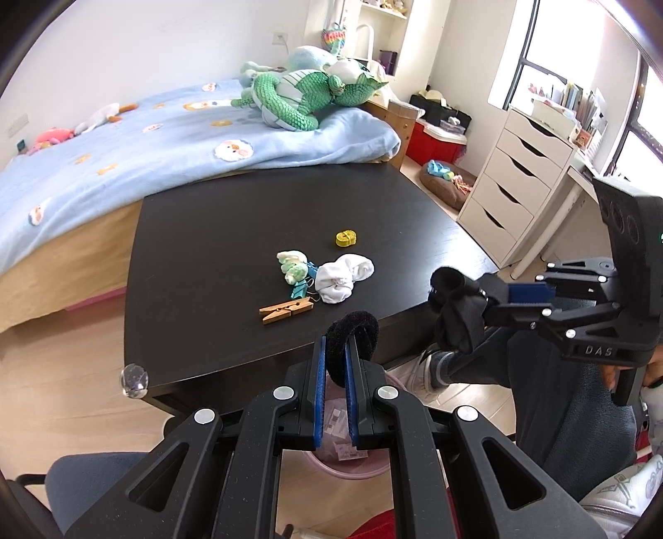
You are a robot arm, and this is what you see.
[request] Give me the difference in range between the pink bin at [344, 464] and the white wad at [342, 276], the first being farther.
[reply] about 150mm
[request] Give me the difference in range between the surface at [375, 486] and the wooden clothespin at [287, 310], the first being farther.
[reply] about 177mm
[request] Give me the difference in range between the surface at [484, 223] and the dark table at [232, 232], the first being farther.
[reply] about 696mm
[request] Give me the difference in range between the surface at [150, 431] and the surface at [142, 212], the first being farther.
[reply] about 67mm
[request] Give me the difference in range between the surface at [273, 147] and the yellow tape roll at [346, 239], the first being farther.
[reply] about 115mm
[request] What is the distance between the camera and the green-white wad at [292, 265]?
[reply] about 302mm
